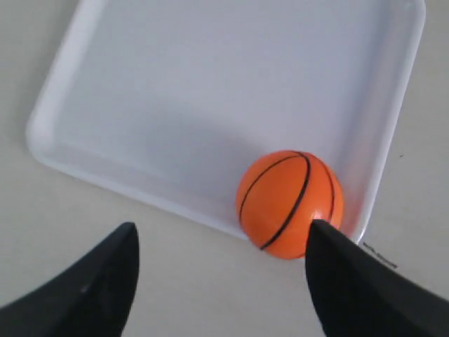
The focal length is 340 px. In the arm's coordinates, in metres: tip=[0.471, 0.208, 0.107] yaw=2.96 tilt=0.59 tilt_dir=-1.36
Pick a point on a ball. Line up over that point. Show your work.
Ball: pixel (289, 204)
Where the gripper would land: (247, 238)
Gap right in the image ≈ 0.021 m
Gap up in the image ≈ 0.016 m
Image right, in the arm's axes = (cos(yaw), sin(yaw)) = (cos(2.96), sin(2.96)) = (-0.984, 0.181)
Image up, in the arm's axes = (-sin(yaw), cos(yaw)) = (-0.181, -0.984)
Move = gap right × image right + gap up × image up = 0.021 × (-0.984, 0.181) + 0.016 × (-0.181, -0.984) = (-0.024, -0.012) m
New position = tip + move = (0.471, 0.208) + (-0.024, -0.012) = (0.447, 0.196) m
Length of the move = √((-0.024)² + (-0.012)²) = 0.027 m
Lined up already (within 0.02 m)? 0.027 ≥ 0.02, so no
